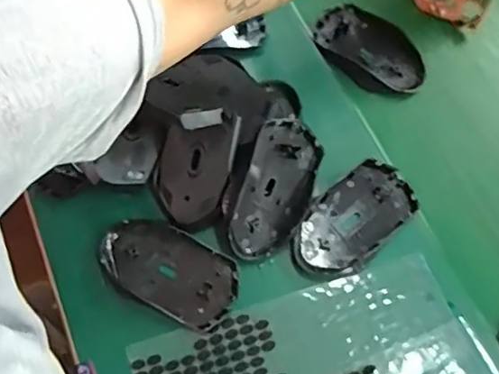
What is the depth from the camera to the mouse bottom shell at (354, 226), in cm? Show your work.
Edges: (398, 173), (301, 272)
Physical size across the line of sight: about 11.4 cm
Apparent size = sqrt((398 - 301)^2 + (272 - 173)^2) = 139 px
Focal length: about 560 px
Depth = focal length * physical size / apparent size = 560 * 11.4 / 139 = 45.9 cm
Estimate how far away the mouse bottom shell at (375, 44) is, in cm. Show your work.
Edges: (322, 13), (419, 88)
Physical size across the line of sight: about 11.9 cm
Apparent size = sqrt((419 - 322)^2 + (88 - 13)^2) = 123 px
Depth = focal length * physical size / apparent size = 560 * 11.9 / 123 = 54.2 cm
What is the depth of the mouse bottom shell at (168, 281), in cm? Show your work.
Edges: (102, 236), (232, 304)
Physical size across the line of sight: about 11.7 cm
Apparent size = sqrt((232 - 102)^2 + (304 - 236)^2) = 147 px
Depth = focal length * physical size / apparent size = 560 * 11.7 / 147 = 44.6 cm
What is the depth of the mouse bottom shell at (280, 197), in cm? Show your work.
Edges: (300, 120), (244, 261)
Physical size across the line of sight: about 12.4 cm
Apparent size = sqrt((300 - 244)^2 + (261 - 120)^2) = 152 px
Depth = focal length * physical size / apparent size = 560 * 12.4 / 152 = 45.7 cm
